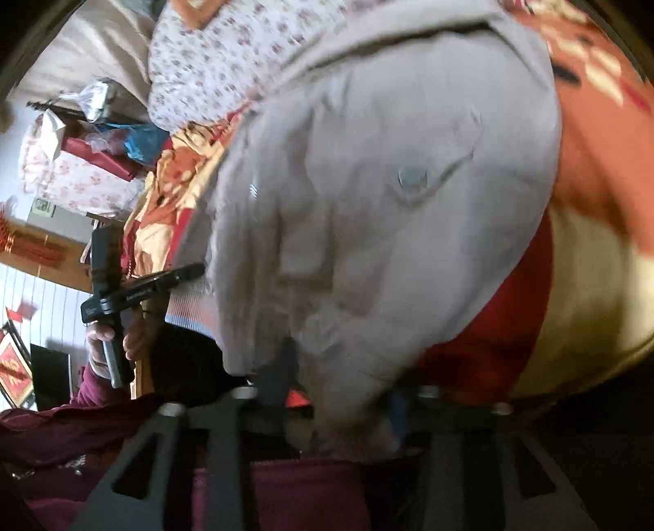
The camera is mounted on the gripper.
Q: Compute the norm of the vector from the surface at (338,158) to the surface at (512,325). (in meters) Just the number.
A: 0.15
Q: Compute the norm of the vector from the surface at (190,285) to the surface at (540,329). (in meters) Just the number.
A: 0.32
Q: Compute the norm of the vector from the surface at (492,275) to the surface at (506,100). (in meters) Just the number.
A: 0.11
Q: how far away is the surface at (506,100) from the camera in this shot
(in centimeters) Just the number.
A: 9
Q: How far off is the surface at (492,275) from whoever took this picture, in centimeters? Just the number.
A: 10
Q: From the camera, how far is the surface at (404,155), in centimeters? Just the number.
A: 13
